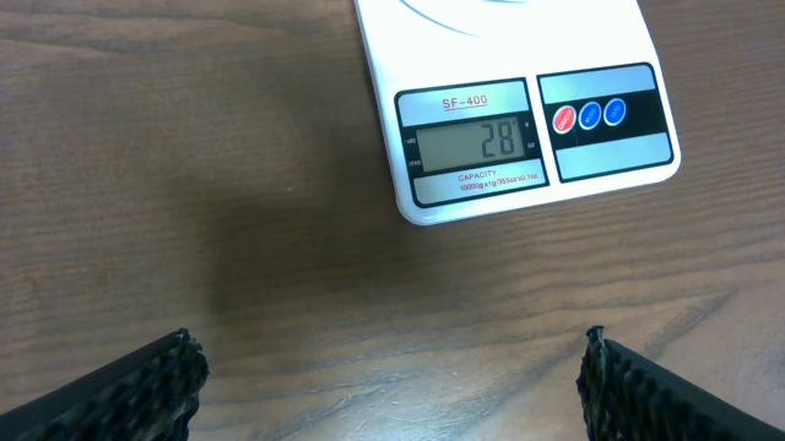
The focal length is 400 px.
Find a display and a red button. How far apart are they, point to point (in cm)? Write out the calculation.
Display: pixel (481, 141), depth ≈ 18.9 cm
Red button: pixel (566, 115), depth ≈ 19.8 cm
Difference across the image ≈ 4.7 cm
Depth difference = 19.8 - 18.9 = 0.9 cm
Total distance = sqrt(difference across the image^2 + depth difference^2) = sqrt(4.7^2 + 0.9^2) = 4.8 cm
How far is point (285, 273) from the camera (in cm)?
18.1
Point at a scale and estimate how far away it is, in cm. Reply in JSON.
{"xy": [519, 86], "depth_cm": 19.6}
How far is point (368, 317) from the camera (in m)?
0.181
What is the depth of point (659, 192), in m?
0.216
